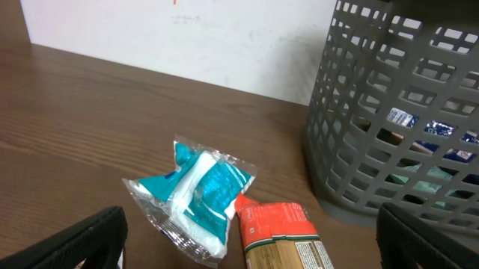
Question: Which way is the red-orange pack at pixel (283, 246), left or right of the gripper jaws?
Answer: right

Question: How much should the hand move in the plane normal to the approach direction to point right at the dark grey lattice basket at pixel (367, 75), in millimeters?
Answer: 121 mm right, 21 mm up

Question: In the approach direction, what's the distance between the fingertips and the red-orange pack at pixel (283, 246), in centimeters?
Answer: approximately 9.0 cm

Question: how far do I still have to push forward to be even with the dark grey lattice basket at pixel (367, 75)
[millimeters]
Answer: approximately 163 mm

